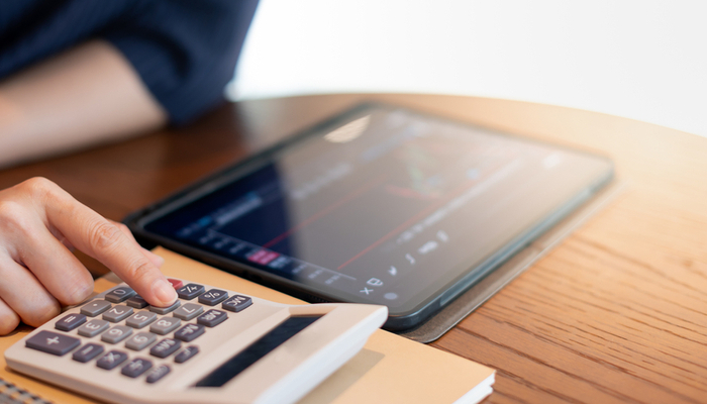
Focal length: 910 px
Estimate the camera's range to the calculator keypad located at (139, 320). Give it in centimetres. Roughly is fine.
41 centimetres
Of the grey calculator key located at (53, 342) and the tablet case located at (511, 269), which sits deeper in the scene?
the tablet case
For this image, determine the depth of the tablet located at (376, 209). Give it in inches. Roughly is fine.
21 inches
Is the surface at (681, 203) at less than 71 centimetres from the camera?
yep
